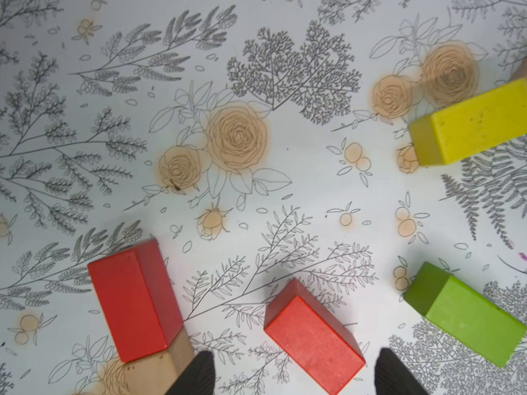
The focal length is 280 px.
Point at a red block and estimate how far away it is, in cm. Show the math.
Pixel: (130, 278)
Edges: (120, 251), (156, 352)
Apparent size = √((156 - 120)² + (352 - 251)²) = 107 px
True size ≈ 5.9 cm
Distance = focal length · true size / apparent size = 280 · 5.9 / 107 = 15.4 cm
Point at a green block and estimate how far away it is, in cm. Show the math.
Pixel: (462, 312)
Edges: (450, 334), (479, 293)
Apparent size = √((479 - 450)² + (334 - 293)²) = 50 px
True size ≈ 2.9 cm
Distance = focal length · true size / apparent size = 280 · 2.9 / 50 = 16.2 cm
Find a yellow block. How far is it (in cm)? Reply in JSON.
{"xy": [487, 120], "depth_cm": 15.8}
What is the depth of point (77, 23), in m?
0.171
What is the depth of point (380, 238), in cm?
19.0
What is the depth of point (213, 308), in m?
0.188
